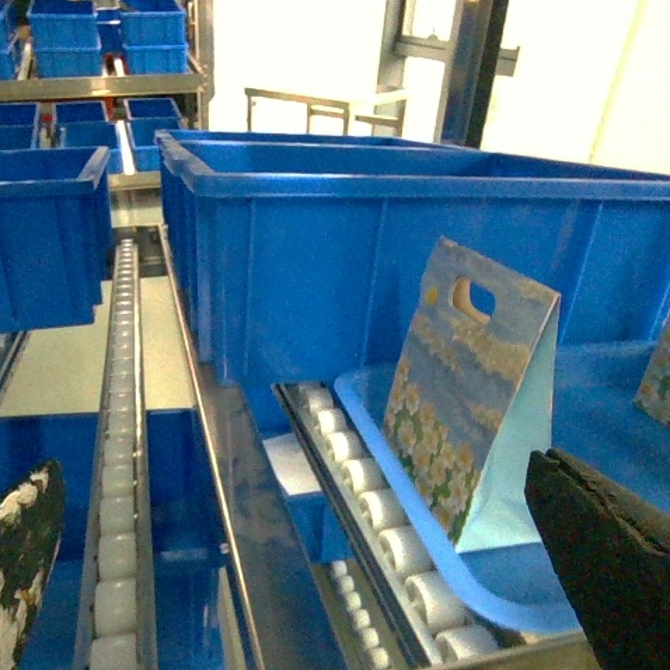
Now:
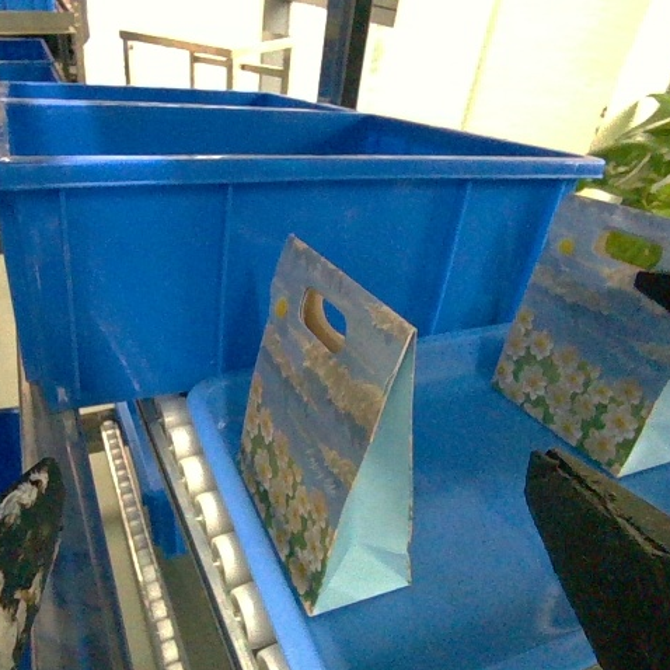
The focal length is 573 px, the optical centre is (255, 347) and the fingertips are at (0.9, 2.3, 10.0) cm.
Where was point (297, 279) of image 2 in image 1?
[448, 271]
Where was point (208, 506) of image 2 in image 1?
[355, 470]
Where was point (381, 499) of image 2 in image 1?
[522, 449]
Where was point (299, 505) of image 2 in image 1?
[444, 460]
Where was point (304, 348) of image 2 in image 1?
[454, 325]
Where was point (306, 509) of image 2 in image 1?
[451, 461]
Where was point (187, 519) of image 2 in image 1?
[335, 480]
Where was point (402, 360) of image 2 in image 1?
[546, 322]
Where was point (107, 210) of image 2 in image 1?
[283, 217]
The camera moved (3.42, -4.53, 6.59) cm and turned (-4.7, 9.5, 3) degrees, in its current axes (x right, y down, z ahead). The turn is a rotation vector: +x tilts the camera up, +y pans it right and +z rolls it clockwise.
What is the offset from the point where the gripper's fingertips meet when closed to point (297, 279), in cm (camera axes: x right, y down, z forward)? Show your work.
In image 1: (448, 271)
Lens distortion: small
With the camera's turn undone = (448, 271) rotated by (4.7, -9.5, -3) degrees = (344, 219)
Shift in y = 219 - 279 = -60 px
Pixels from centre = 219 - 347 = -128 px
Depth = (focal length * move down - pixels from centre * move ahead) / shift = (573 * (-4.53) - (-128) * 6.59) / (-60) = (-2595.69 - (-843.52)) / (-60) = -1752.17 / (-60) = 29.2 cm
Right of the camera = (x - centre x) * depth / focal length = (297 - 255) * 29.2 / 573 = 2.1 cm
Down from the camera = (y - centre y) * depth / focal length = (279 - 347) * 29.2 / 573 = -3.5 cm
From the fingertips = (right, down, depth) - fingertips = (2.1, -3.5, 29.2) - (0.9, 2.3, 10.0) = (1.2, -5.8, 19.2) cm
Would closing now pinch that exact spot? no
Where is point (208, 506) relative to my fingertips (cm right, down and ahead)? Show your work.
In image 1: (355, 470)
Lens distortion: small
With the camera's turn undone = (355, 470) rotated by (4.7, -9.5, -3) degrees = (263, 417)
Shift in y = 417 - 506 = -89 px
Pixels from centre = 417 - 347 = 70 px
Depth = (focal length * move down - pixels from centre * move ahead) / shift = (573 * (-4.53) - 70 * 6.59) / (-89) = (-2595.69 - 461.3) / (-89) = -3056.99 / (-89) = 34.3 cm
Right of the camera: about -2.9 cm
Down from the camera: about 9.7 cm
From the fingertips = (right, down, depth) - fingertips = (-2.9, 9.7, 34.3) - (0.9, 2.3, 10.0) = (-3.8, 7.4, 24.3) cm
Would closing now pinch that exact spot? no
